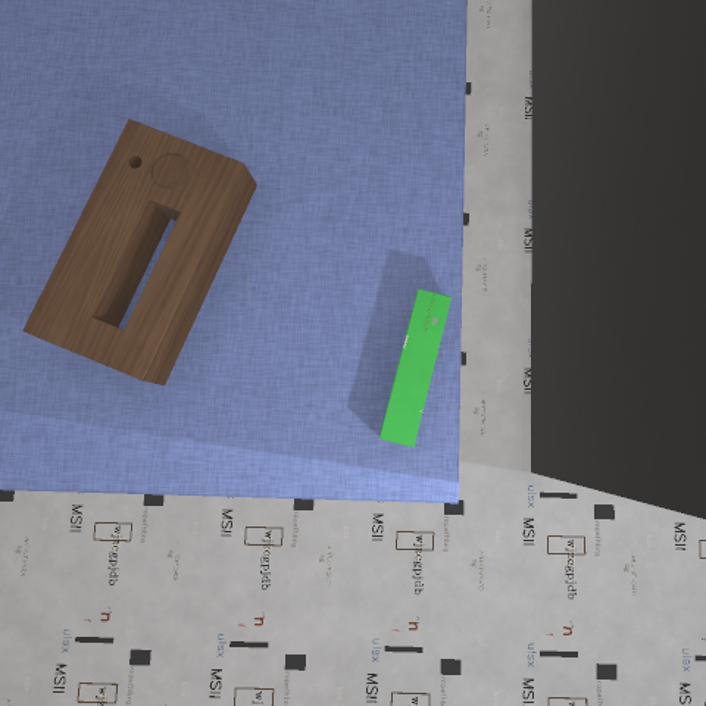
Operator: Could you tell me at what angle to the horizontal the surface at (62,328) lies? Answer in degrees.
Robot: 0 deg
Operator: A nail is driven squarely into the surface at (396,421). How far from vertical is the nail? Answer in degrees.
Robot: 0 deg
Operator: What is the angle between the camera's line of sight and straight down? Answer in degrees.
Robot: 10 deg
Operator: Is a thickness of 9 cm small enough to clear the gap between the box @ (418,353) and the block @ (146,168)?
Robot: yes
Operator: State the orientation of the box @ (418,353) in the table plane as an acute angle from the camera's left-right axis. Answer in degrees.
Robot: 75 deg
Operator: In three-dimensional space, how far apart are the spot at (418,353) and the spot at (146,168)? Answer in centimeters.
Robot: 29 cm
